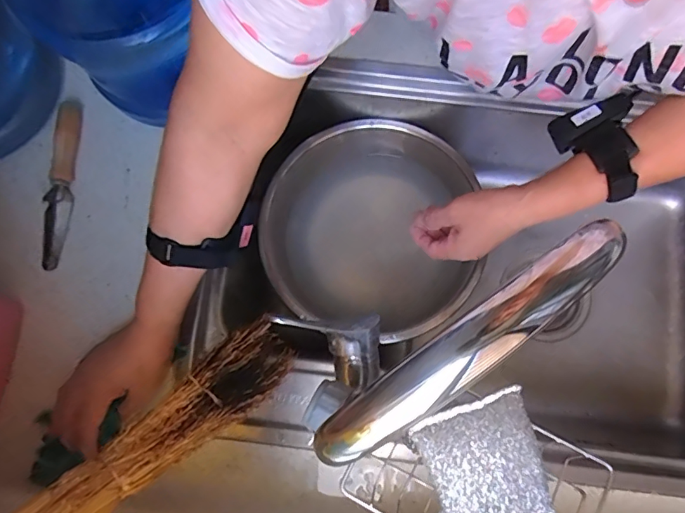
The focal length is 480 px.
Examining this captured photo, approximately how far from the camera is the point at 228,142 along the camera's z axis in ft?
1.261

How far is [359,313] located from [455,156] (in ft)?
0.883

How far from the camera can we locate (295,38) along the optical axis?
30.2 cm

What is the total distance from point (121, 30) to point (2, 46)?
0.119 metres

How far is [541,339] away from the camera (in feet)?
2.358

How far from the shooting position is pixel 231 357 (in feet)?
1.453

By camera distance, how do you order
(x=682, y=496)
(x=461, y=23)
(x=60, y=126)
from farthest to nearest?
(x=60, y=126) → (x=682, y=496) → (x=461, y=23)

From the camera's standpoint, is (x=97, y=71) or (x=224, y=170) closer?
(x=224, y=170)

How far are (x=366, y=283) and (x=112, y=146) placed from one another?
1.236ft

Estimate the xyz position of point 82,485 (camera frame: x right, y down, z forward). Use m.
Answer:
(-0.170, 0.151, 0.334)

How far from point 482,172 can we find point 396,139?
0.163 m

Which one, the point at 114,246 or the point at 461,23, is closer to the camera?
the point at 461,23

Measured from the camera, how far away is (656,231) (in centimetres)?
73.3

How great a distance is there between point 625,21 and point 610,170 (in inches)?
4.96

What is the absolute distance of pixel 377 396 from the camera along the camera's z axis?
19.1 cm

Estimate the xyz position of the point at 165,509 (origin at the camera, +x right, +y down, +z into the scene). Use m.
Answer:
(-0.165, 0.238, 0.471)

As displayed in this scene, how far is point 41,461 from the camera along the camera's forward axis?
0.502 meters

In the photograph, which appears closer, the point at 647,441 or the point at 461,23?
the point at 461,23

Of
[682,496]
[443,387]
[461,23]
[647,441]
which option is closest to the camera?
[443,387]

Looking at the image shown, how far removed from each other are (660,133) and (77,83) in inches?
24.55

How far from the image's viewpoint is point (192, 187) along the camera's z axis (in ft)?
1.323

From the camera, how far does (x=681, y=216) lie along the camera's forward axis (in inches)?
27.98

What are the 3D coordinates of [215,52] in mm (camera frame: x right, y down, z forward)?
(-84, -137, 334)
